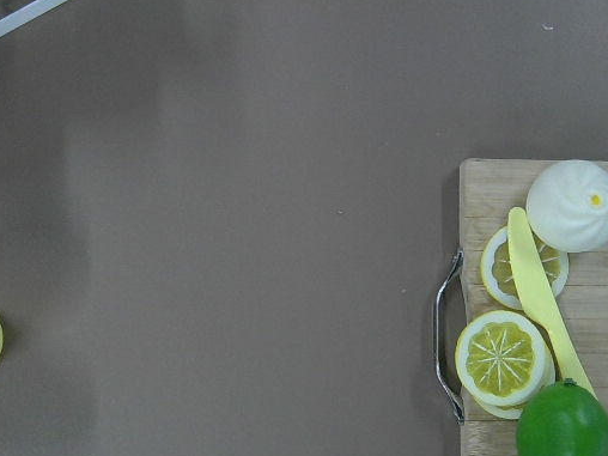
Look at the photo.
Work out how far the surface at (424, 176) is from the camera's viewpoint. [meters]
The surface at (424, 176) lies at roughly 0.391 meters from the camera.
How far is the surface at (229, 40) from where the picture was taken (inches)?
The distance between the lens and the surface at (229, 40) is 15.9 inches.
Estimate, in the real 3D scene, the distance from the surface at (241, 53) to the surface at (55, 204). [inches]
As the crow flies, the surface at (241, 53) to the surface at (55, 204) is 6.6 inches.
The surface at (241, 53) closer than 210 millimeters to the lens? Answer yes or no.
no
